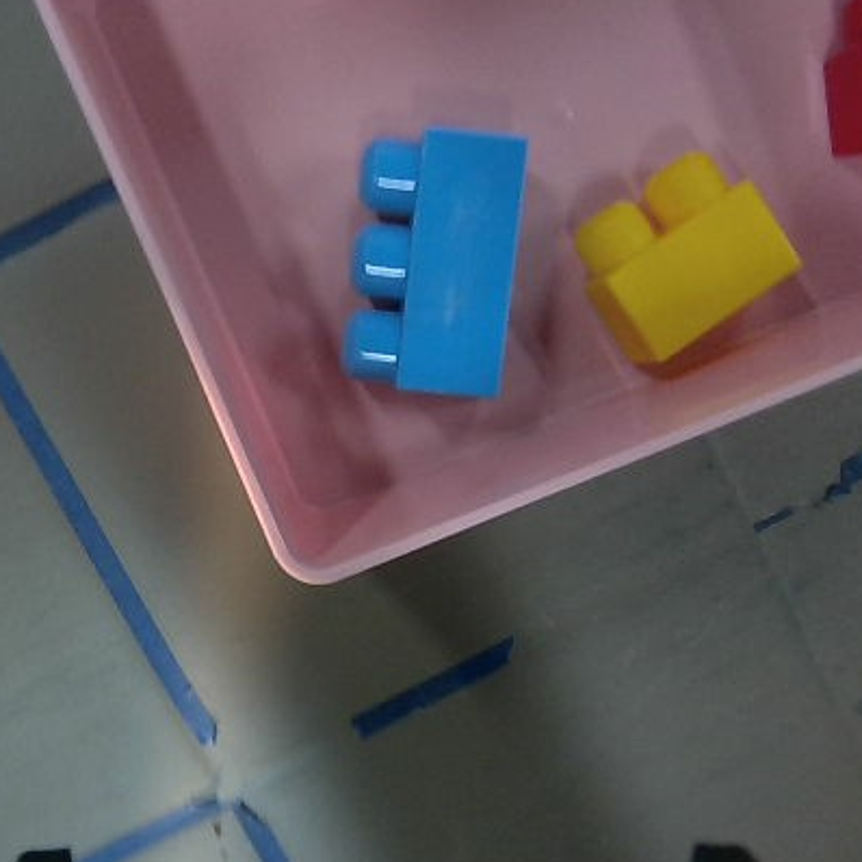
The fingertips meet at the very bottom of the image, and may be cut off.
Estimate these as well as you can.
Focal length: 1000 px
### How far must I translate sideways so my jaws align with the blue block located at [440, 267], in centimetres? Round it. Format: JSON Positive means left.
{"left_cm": -4}

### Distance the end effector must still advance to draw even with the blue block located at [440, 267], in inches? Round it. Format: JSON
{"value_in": 9}

